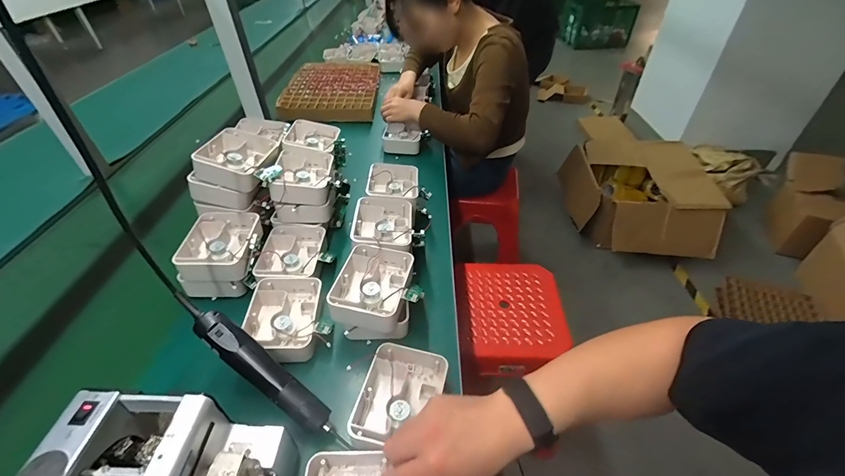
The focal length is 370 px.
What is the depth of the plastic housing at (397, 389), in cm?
46.8
